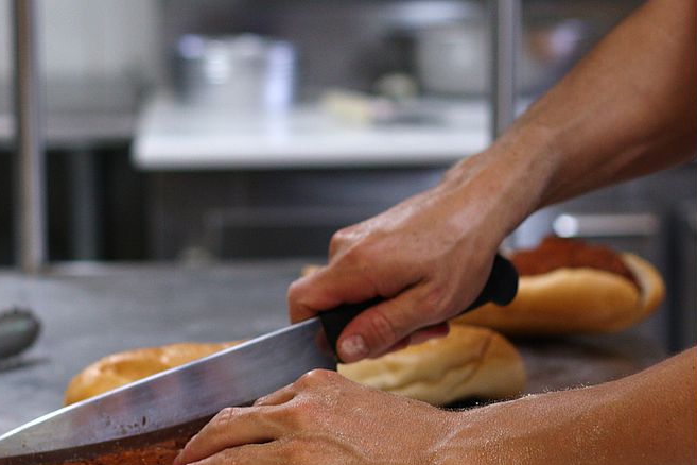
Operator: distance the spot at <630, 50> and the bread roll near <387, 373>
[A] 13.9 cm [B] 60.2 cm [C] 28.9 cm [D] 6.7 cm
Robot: [C] 28.9 cm
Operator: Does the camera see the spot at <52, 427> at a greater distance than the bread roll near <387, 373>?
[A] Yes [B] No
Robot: [B] No
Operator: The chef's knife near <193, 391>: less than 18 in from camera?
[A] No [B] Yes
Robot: [A] No
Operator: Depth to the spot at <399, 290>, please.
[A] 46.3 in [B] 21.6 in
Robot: [A] 46.3 in
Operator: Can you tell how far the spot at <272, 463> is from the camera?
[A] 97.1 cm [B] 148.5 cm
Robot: [A] 97.1 cm
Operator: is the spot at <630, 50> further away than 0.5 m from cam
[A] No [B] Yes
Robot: [B] Yes
